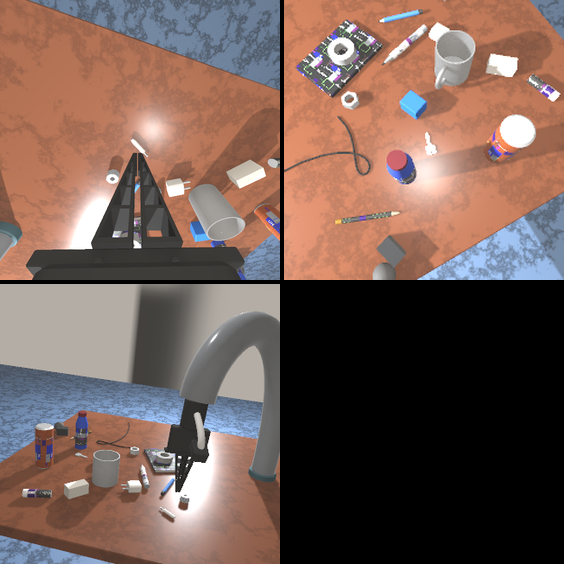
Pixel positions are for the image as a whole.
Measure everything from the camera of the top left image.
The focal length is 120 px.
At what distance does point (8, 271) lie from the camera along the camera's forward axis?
41.0cm

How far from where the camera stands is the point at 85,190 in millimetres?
284

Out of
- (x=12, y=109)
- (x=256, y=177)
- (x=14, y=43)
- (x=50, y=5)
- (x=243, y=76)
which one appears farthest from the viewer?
(x=243, y=76)

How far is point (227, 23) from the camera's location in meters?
0.65

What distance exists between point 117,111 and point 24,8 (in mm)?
173

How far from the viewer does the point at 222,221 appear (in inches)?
10.94

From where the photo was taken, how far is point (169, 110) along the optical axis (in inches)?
8.62

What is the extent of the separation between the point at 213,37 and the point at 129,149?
85.4 cm

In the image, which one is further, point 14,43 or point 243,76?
point 243,76

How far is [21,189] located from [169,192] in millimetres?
338

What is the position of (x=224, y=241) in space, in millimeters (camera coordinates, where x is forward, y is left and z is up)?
(414, -295, -355)

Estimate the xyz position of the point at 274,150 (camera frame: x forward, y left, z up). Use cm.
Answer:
(26.9, -30.4, -2.3)

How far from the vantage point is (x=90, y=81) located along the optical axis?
19.3cm

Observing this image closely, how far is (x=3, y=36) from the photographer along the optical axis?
0.17 m

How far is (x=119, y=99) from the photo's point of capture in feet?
0.68

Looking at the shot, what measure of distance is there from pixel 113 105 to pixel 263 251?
2902 millimetres

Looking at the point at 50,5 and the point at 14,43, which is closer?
the point at 14,43
